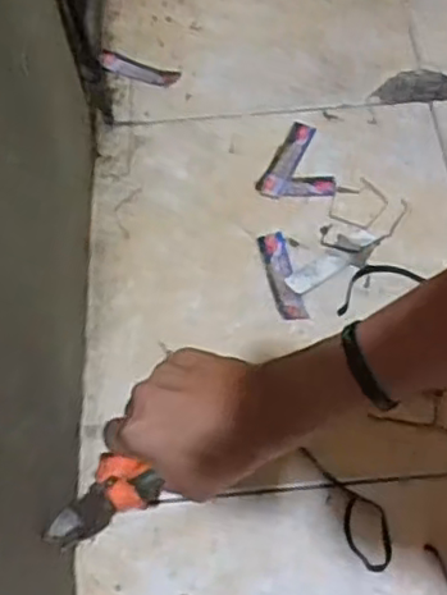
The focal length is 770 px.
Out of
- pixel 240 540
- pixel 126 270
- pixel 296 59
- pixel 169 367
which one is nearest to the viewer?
pixel 169 367

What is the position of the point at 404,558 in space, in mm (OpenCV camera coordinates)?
(130, 188, 552)

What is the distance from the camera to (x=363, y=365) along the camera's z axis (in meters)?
0.45

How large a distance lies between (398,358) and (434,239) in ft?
0.94

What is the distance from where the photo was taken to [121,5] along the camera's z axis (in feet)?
3.01

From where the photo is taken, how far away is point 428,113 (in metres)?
0.78

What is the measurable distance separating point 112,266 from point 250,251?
0.13 m

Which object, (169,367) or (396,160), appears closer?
(169,367)

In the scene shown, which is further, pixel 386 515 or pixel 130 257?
pixel 130 257

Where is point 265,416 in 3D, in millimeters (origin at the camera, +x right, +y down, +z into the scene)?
(27, 76, 493)

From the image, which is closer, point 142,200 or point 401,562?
point 401,562

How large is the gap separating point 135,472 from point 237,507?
3.96 inches

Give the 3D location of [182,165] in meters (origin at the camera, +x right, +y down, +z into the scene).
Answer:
(-0.040, -0.133, 0.773)

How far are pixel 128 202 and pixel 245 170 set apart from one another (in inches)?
4.62

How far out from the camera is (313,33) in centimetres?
86.8

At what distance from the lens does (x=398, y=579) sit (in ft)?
1.79

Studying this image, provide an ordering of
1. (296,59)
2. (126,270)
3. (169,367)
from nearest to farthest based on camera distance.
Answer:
(169,367) → (126,270) → (296,59)

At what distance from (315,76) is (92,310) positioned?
0.36 m

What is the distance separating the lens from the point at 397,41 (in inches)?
33.05

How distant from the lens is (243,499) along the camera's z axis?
58.7cm

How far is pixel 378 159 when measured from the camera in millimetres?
748

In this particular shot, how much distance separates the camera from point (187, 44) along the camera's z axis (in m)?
0.86

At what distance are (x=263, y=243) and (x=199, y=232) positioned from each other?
0.213ft
